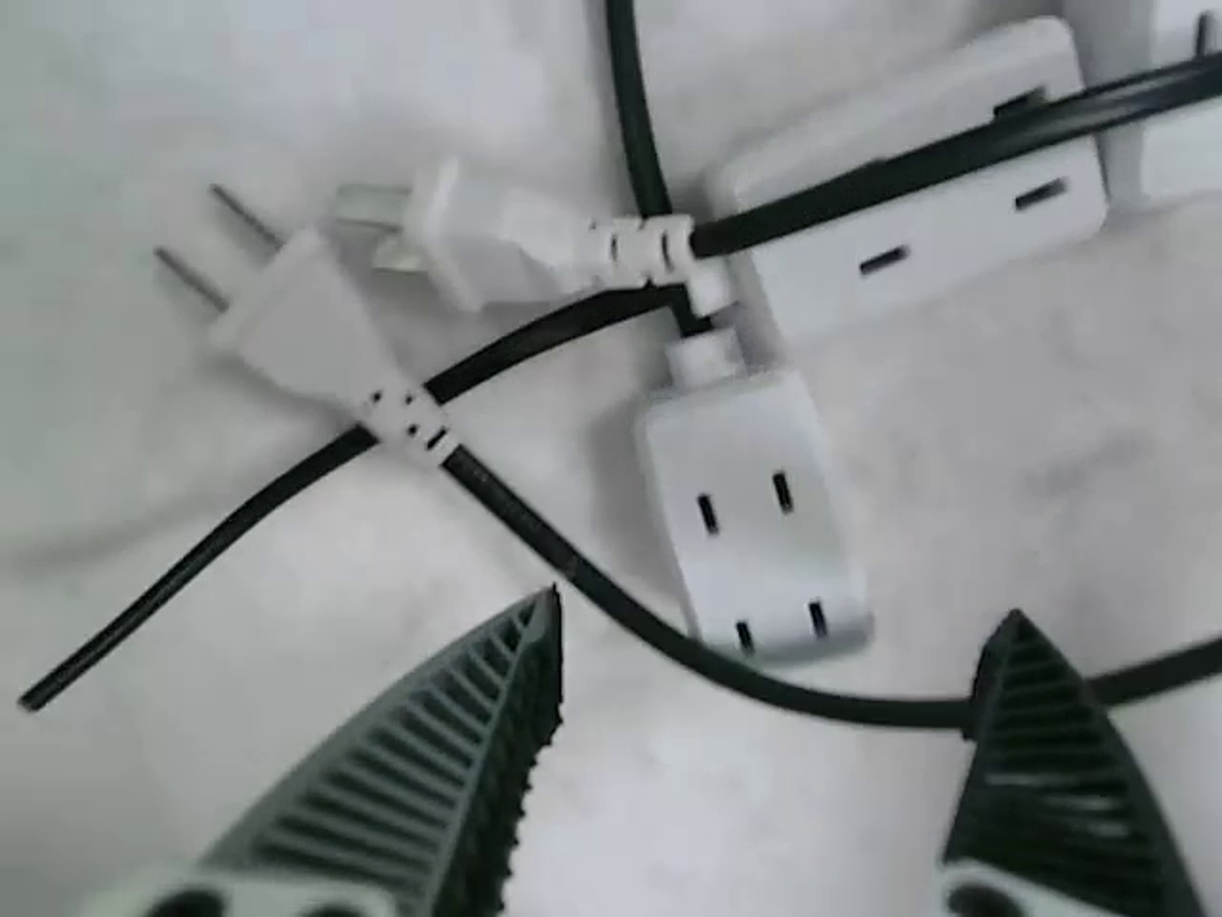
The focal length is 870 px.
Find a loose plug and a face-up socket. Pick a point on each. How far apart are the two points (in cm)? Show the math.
Loose plug: pixel (289, 325), depth ≈ 11.8 cm
Face-up socket: pixel (755, 518), depth ≈ 12.6 cm
Offset in the image plane ≈ 7.0 cm
Depth offset = 12.6 - 11.8 = 0.8 cm
Distance = √(offset in the image plane² + depth offset²) = √(7.0² + 0.8²) = 7.0 cm
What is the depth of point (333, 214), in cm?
12.4
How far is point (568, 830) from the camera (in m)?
0.177
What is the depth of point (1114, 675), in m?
0.137
